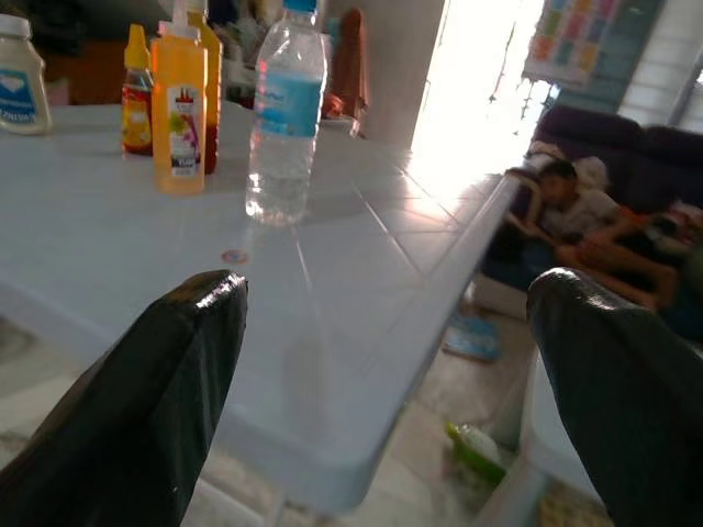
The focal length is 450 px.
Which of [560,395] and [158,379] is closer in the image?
[158,379]

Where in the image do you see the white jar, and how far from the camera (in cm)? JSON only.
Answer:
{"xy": [21, 75], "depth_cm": 56.5}

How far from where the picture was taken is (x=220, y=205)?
0.50m

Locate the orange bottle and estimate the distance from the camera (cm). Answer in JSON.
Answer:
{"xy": [178, 111], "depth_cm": 45.0}

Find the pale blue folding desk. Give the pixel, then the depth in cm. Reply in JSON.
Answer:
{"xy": [352, 286], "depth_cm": 37.9}

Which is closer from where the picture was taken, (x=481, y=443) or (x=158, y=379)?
(x=158, y=379)

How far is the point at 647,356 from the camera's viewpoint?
65 mm

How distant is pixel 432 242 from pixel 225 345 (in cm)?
44.4

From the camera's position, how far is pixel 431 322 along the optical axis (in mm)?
349

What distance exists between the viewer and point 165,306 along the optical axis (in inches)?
2.96

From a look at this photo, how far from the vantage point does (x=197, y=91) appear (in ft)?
1.49

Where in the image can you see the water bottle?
[283,115]

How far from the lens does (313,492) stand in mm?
227

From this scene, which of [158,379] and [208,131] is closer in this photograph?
[158,379]

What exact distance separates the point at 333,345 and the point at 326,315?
36mm

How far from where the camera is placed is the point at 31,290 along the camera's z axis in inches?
12.11

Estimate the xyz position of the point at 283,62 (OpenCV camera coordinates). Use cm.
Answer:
(-6.0, -18.1, 40.8)

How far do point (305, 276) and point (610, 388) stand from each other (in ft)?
1.05

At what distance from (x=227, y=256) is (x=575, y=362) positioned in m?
0.35

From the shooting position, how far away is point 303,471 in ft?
0.75

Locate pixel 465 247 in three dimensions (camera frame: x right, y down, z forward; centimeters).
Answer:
(13.5, -1.3, 52.0)
